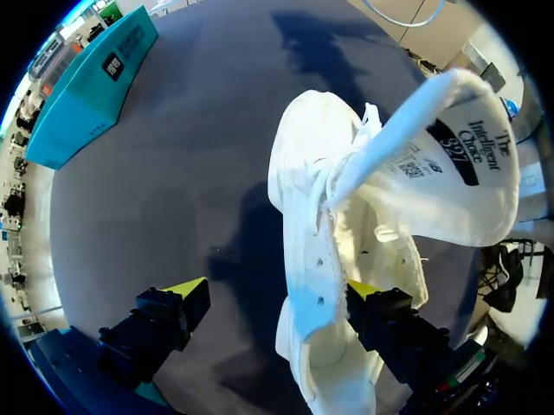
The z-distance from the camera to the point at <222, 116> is 198 mm.
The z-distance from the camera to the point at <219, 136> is 194 mm.
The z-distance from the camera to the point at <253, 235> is 181 mm.
